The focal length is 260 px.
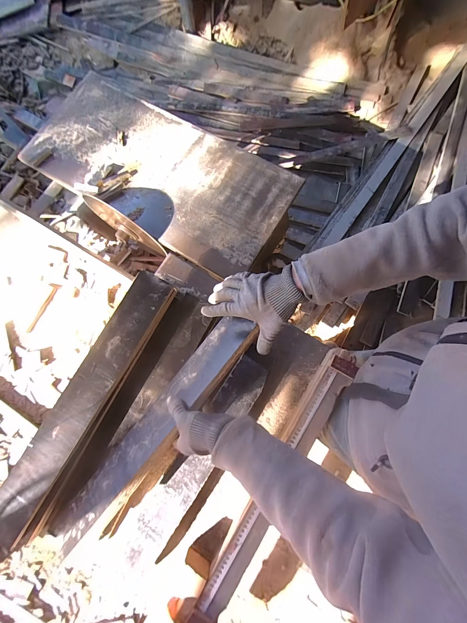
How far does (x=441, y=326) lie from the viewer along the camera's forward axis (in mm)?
432

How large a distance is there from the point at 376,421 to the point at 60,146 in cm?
109.4

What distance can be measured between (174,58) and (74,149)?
1.319 meters

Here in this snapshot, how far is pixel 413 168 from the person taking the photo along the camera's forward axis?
1454 millimetres

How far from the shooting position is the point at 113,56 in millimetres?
1554

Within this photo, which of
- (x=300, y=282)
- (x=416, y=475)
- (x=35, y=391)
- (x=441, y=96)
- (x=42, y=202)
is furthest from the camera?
(x=441, y=96)

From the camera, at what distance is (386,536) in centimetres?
26.8

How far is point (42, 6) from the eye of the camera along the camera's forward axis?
165.5 centimetres

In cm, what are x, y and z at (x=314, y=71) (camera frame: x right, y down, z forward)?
(51.4, -152.9, 167.3)

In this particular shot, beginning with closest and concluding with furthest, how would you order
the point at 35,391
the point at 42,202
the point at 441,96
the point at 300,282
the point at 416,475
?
1. the point at 416,475
2. the point at 300,282
3. the point at 35,391
4. the point at 42,202
5. the point at 441,96

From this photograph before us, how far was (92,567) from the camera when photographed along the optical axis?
3.832 feet

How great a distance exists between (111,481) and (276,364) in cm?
42.6

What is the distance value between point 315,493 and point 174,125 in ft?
3.265

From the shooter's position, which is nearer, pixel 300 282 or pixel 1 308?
pixel 300 282

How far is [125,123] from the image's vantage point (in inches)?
32.46

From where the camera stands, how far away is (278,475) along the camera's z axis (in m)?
0.354

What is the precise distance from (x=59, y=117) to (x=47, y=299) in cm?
57.7

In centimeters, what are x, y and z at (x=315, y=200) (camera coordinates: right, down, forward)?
(46.4, -62.9, 148.5)

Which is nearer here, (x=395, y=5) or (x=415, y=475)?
(x=415, y=475)

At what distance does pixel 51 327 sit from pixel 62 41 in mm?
2078

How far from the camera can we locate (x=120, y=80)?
1.546 metres

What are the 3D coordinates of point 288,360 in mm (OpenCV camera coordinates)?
(143, 126, 682)
